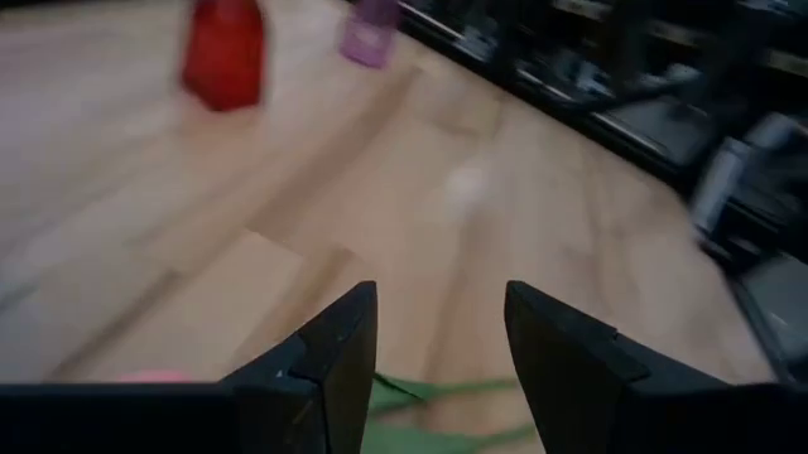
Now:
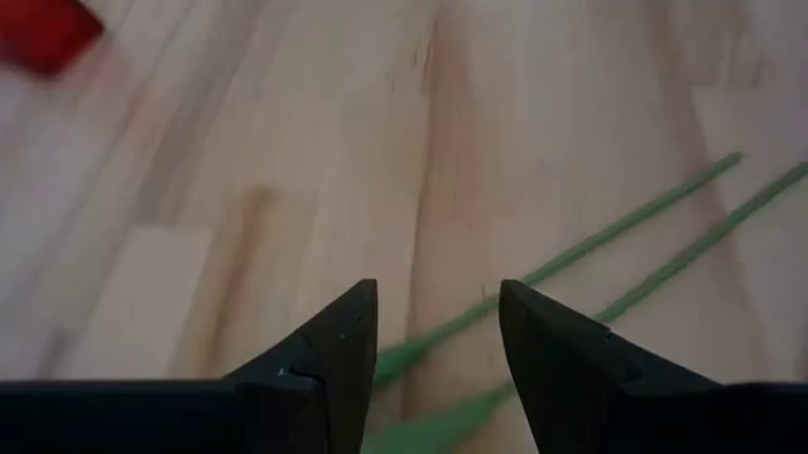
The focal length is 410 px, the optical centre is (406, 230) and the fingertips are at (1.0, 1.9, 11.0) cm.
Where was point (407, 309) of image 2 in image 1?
[428, 358]
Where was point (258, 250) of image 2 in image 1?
[333, 284]
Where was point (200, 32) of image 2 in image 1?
[327, 135]
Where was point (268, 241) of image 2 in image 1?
[341, 281]
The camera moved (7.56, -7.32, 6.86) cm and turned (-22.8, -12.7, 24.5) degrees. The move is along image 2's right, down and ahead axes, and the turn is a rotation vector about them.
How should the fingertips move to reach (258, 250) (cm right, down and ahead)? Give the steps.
Same point in image 1: (333, 284)
Lens distortion: small
Corrected for the turn = (333, 284) rotated by (22.8, 12.7, -24.5) degrees = (416, 129)
Disparity in x = 416 - 258 = 158 px
Pixels from centre = 416 - 406 = 10 px
Depth = (focal length * move right - pixels from centre * move ahead) / disparity = (410 * 7.56 - 10 * 6.86) / 158 = (3099.6 - 68.6) / 158 = 3031 / 158 = 19.2 cm
Right of the camera = (x - centre x) * depth / focal length = (258 - 406) * 19.2 / 410 = -6.9 cm
Down from the camera = (y - centre y) * depth / focal length = (250 - 230) * 19.2 / 410 = 0.9 cm
From the fingertips = (right, down, depth) - fingertips = (-6.9, 0.9, 19.2) - (1.0, 1.9, 11.0) = (-7.9, -1.0, 8.2) cm
Between the fingers? no
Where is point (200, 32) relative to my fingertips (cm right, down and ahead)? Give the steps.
Same point in image 1: (327, 135)
Lens distortion: small
Corrected for the turn = (327, 135) rotated by (22.8, 12.7, -24.5) degrees = (337, -23)
Disparity in x = 337 - 200 = 137 px
Pixels from centre = 337 - 406 = -69 px
Depth = (focal length * move right - pixels from centre * move ahead) / disparity = (410 * 7.56 - (-69) * 6.86) / 137 = (3099.6 - (-473.34)) / 137 = 3572.94 / 137 = 26.1 cm
Right of the camera: about -13.3 cm
Down from the camera: about -12.8 cm
From the fingertips = (right, down, depth) - fingertips = (-13.3, -12.8, 26.1) - (1.0, 1.9, 11.0) = (-14.3, -14.7, 15.1) cm
Between the fingers? no
